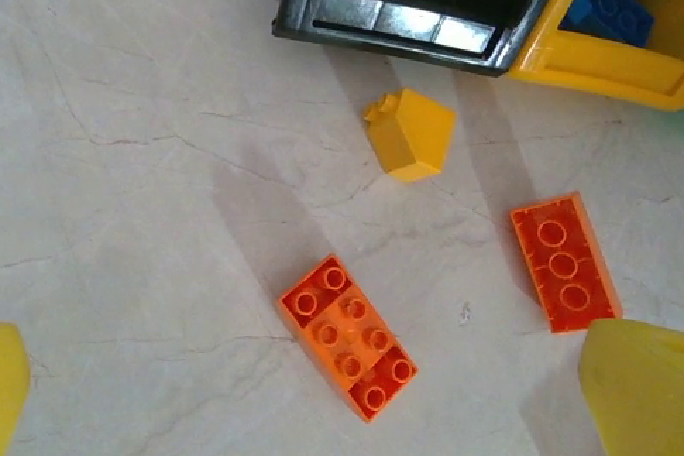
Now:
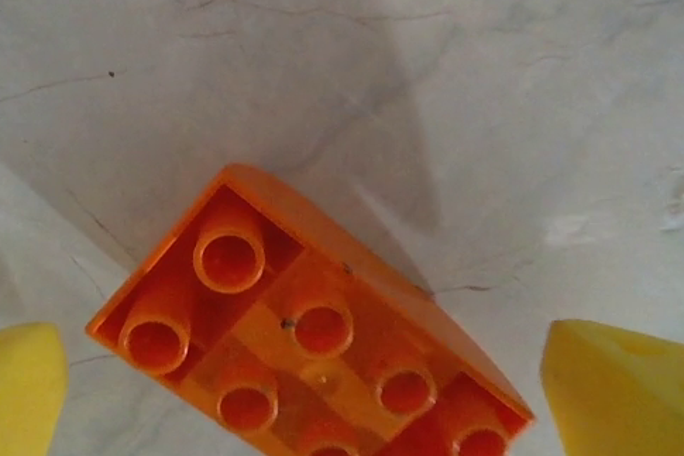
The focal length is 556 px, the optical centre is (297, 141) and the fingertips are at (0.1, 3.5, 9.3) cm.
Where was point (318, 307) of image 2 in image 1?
[357, 300]
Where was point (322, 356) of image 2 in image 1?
[357, 317]
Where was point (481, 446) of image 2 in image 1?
[402, 369]
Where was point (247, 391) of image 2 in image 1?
[329, 331]
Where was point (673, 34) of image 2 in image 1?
[459, 250]
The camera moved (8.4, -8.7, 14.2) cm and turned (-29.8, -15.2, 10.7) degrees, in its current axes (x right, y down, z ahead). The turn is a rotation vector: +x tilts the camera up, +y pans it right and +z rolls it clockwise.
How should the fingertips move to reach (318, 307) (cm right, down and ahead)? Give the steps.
In image 1: (357, 300)
Lens distortion: small
With the camera's turn undone = (357, 300) rotated by (29.8, 15.2, -10.7) degrees = (519, -26)
Parallax in y = -26 - 307 = -333 px
Pixels from centre = -26 - 141 = -167 px
Depth = (focal length * move down - pixels from centre * move ahead) / parallax = (556 * (-8.7) - (-167) * 14.2) / (-333) = (-4837.2 - (-2371.4)) / (-333) = -2465.8 / (-333) = 7.4 cm
Right of the camera = (x - centre x) * depth / focal length = (318 - 297) * 7.4 / 556 = 0.3 cm
Down from the camera = (y - centre y) * depth / focal length = (307 - 141) * 7.4 / 556 = 2.2 cm
Offset = (right, down, depth) - fingertips = (0.3, 2.2, 7.4) - (0.1, 3.5, 9.3) = (0.2, -1.3, -1.9) cm
Between the fingers? no
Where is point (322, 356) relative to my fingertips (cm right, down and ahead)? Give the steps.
In image 1: (357, 317)
Lens distortion: small
With the camera's turn undone = (357, 317) rotated by (29.8, 15.2, -10.7) degrees = (520, -8)
Parallax in y = -8 - 356 = -364 px
Pixels from centre = -8 - 141 = -149 px
Depth = (focal length * move down - pixels from centre * move ahead) / parallax = (556 * (-8.7) - (-149) * 14.2) / (-364) = (-4837.2 - (-2115.8)) / (-364) = -2721.4 / (-364) = 7.5 cm
Right of the camera = (x - centre x) * depth / focal length = (322 - 297) * 7.5 / 556 = 0.3 cm
Down from the camera = (y - centre y) * depth / focal length = (356 - 141) * 7.5 / 556 = 2.9 cm
Offset = (right, down, depth) - fingertips = (0.3, 2.9, 7.5) - (0.1, 3.5, 9.3) = (0.2, -0.6, -1.8) cm
Between the fingers? maybe
